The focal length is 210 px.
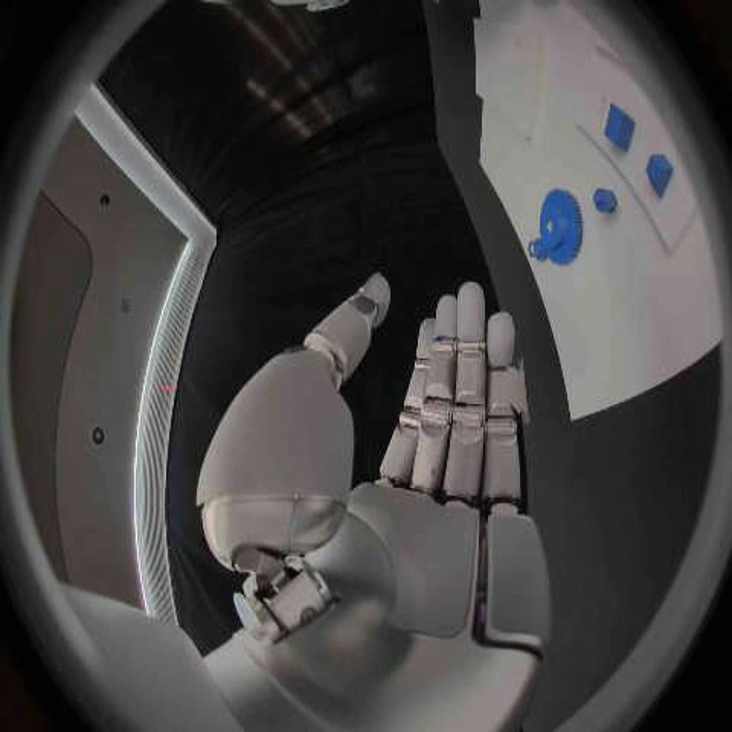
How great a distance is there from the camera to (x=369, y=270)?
767mm

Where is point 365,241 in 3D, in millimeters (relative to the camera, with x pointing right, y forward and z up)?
(-17, 821, 423)

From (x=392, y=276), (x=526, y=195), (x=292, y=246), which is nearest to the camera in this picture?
(x=526, y=195)

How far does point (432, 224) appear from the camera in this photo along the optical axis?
0.745 meters

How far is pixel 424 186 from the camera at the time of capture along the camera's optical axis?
81.5 centimetres

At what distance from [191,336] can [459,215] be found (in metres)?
1.664

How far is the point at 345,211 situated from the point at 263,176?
784 mm

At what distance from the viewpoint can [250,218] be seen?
4.021 feet

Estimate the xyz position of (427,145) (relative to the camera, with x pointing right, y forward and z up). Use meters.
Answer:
(0.335, 0.902, 1.013)

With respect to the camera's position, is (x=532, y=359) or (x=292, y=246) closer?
(x=532, y=359)

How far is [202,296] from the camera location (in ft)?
3.879

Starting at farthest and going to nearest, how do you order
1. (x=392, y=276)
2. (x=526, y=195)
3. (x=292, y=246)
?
1. (x=292, y=246)
2. (x=392, y=276)
3. (x=526, y=195)

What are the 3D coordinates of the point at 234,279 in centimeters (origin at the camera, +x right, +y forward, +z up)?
(-82.9, 107.1, 42.4)

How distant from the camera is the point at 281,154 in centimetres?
100.3

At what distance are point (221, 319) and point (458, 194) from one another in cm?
132.6

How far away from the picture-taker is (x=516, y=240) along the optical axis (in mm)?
234

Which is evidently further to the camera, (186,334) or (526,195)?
(186,334)

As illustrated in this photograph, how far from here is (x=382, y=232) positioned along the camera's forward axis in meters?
0.808

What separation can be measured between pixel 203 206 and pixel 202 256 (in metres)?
0.347

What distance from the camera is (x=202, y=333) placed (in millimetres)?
1055

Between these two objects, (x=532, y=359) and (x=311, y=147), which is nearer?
(x=532, y=359)

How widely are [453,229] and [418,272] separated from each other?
0.729ft

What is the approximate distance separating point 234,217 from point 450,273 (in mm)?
1665
